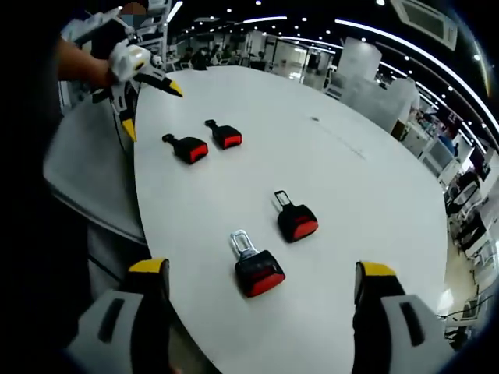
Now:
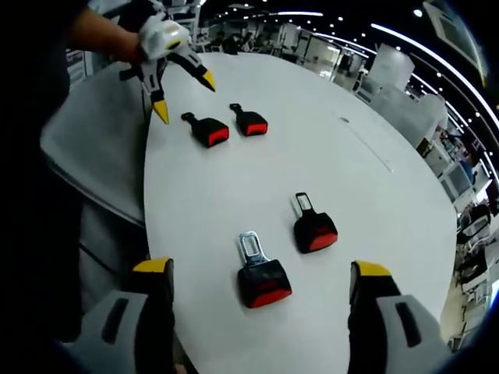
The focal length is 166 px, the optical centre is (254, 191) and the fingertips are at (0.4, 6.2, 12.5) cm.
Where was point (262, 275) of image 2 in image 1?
[255, 265]
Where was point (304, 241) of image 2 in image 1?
[288, 232]
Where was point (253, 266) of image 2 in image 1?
[246, 258]
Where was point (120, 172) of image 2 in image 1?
[116, 196]
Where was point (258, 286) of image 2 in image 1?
[253, 275]
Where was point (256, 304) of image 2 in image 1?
[254, 292]
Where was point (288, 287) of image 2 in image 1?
[281, 273]
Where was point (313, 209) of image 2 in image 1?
[291, 203]
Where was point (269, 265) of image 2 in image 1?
[260, 256]
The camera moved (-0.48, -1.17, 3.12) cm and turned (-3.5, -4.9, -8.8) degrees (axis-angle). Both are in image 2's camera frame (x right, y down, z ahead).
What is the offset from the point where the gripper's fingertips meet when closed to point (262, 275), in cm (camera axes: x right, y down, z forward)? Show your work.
Same point in image 1: (255, 265)
Lens distortion: too large to triangulate
Estimated depth ≈ 15.6 cm
Right of the camera ≈ 0.8 cm
Down from the camera ≈ 8.7 cm
From the fingertips = (right, down, depth) - fingertips = (0.8, 8.7, 15.6) - (0.4, 6.2, 12.5) = (0.4, 2.5, 3.1) cm
Between the fingers? no
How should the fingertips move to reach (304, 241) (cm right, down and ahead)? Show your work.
Same point in image 1: (288, 232)
Lens distortion: too large to triangulate
Estimated depth ≈ 19.4 cm
Right of the camera ≈ 6.3 cm
Down from the camera ≈ 6.4 cm
From the fingertips = (right, down, depth) - fingertips = (6.3, 6.4, 19.4) - (0.4, 6.2, 12.5) = (5.9, 0.2, 6.9) cm
Between the fingers? no
